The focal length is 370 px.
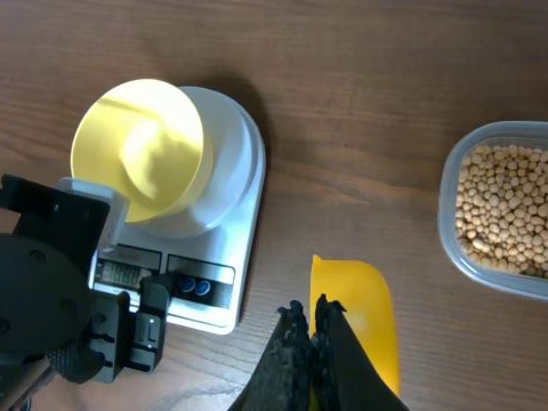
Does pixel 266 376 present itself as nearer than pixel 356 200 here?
Yes

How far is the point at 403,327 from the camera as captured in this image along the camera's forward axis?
311 millimetres

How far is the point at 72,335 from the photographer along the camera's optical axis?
6.48 inches

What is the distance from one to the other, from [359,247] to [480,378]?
0.474 feet

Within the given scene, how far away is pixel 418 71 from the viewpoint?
342mm

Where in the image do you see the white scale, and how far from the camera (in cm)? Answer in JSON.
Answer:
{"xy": [234, 206], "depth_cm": 33.1}

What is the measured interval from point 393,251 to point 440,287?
0.161 ft

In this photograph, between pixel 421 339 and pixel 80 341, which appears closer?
pixel 80 341

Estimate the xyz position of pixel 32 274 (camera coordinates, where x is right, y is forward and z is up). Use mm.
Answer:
(-102, 164, -29)

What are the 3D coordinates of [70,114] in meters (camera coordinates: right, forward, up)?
(-0.227, 0.429, 0.101)

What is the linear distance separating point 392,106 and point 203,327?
268mm

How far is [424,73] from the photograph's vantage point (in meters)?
0.340

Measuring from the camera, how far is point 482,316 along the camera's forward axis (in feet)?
0.974

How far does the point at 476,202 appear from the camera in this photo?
10.25 inches

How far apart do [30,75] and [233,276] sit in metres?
0.350

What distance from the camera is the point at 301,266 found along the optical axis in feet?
1.114

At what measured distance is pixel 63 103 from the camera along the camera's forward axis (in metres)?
0.433

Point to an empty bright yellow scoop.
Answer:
(361, 311)

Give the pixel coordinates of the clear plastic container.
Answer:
(456, 247)

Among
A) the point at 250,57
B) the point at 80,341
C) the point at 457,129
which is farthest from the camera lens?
the point at 250,57

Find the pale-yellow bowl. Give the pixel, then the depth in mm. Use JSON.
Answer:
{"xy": [138, 144], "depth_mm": 353}
